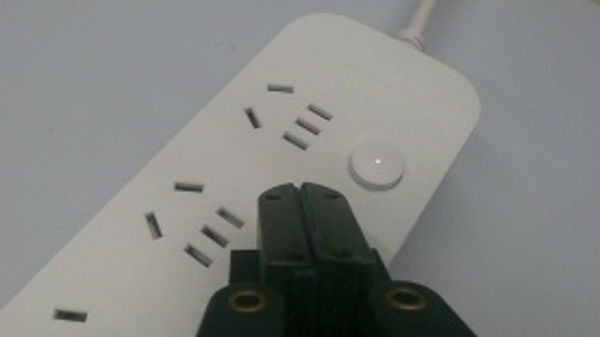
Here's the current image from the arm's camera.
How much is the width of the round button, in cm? about 1.4 centimetres
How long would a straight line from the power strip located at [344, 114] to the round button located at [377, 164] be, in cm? about 1.9 centimetres
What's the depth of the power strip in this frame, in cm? about 13.6 centimetres
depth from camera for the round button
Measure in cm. about 12.6 centimetres
